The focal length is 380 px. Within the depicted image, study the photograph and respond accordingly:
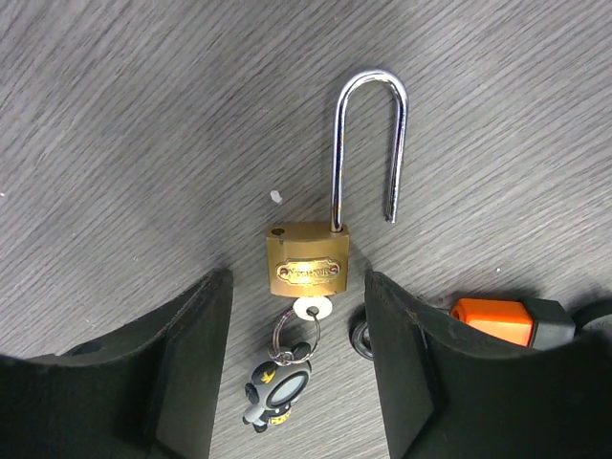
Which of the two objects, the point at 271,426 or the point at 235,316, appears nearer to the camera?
the point at 235,316

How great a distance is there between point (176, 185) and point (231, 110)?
33 mm

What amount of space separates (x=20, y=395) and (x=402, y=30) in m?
0.119

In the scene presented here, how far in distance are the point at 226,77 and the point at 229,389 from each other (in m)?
0.147

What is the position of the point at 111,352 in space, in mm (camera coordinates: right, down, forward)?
(-37, 23, 70)

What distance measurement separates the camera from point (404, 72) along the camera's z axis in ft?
0.379

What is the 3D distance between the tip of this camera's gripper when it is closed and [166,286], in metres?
0.055

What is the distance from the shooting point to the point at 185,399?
8.9cm

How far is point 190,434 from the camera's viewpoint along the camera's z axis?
94 millimetres

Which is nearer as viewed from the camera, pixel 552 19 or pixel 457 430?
pixel 457 430

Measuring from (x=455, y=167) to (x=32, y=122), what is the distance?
0.142 metres

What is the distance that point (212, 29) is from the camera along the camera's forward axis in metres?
0.108

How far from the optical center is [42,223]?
137 mm

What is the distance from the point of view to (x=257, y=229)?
14.2 cm

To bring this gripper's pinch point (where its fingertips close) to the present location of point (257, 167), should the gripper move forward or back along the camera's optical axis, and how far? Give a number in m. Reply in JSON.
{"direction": "back", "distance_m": 0.020}

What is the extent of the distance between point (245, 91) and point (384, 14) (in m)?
0.047

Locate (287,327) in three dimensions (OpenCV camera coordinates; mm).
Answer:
(-9, 43, 168)

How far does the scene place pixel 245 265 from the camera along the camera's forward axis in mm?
150

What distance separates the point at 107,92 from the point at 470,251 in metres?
0.142

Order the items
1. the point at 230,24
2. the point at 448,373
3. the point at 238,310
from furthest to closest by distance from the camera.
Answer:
the point at 238,310, the point at 230,24, the point at 448,373

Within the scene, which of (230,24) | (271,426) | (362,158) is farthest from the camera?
(271,426)

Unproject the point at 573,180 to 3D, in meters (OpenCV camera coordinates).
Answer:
(0.097, -0.019, 0.136)

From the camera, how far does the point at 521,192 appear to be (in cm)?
13.8

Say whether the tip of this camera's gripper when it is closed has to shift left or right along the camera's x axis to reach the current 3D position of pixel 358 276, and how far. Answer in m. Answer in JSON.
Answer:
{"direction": "right", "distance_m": 0.024}

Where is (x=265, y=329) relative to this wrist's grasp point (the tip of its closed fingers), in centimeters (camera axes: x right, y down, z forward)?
(-1.5, 2.6, 1.9)

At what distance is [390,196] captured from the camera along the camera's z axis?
13.5 centimetres
